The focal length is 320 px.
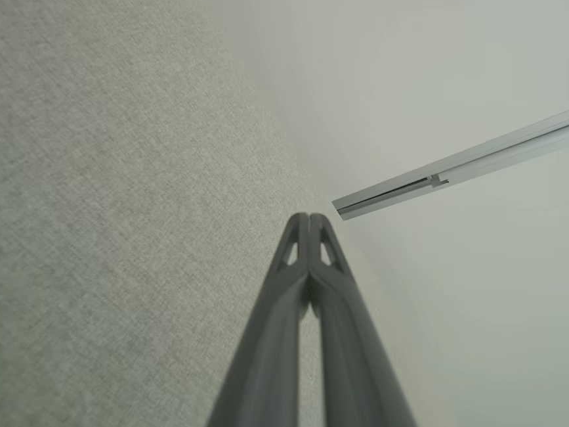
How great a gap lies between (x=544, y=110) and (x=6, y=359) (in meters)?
0.769

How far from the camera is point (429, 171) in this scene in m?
0.683

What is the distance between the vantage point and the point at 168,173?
207 mm

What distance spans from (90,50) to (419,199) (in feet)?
2.268

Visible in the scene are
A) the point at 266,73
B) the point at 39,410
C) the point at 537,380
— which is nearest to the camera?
the point at 39,410

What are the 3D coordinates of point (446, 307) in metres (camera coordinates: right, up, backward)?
(0.456, -0.264, -0.871)

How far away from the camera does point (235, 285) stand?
0.218 metres

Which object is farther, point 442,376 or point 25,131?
point 442,376

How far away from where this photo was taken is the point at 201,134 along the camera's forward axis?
24.8cm

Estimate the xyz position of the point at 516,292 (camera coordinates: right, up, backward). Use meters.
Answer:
(0.599, -0.204, -0.776)

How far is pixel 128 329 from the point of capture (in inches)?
6.21

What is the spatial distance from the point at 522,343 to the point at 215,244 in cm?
102.6

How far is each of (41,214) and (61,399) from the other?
0.074 metres

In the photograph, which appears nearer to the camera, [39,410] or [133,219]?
[39,410]

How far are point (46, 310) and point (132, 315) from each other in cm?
3.5

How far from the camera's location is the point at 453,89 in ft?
1.906

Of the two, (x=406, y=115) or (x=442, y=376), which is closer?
(x=406, y=115)

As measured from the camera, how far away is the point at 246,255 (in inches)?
9.40

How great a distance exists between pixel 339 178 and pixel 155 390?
651 mm

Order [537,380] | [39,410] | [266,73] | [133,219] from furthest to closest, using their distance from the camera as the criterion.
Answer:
[537,380]
[266,73]
[133,219]
[39,410]

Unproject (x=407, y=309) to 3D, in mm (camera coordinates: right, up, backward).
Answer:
(358, -276, -914)

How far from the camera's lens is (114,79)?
0.200 metres

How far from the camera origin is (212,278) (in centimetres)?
20.6
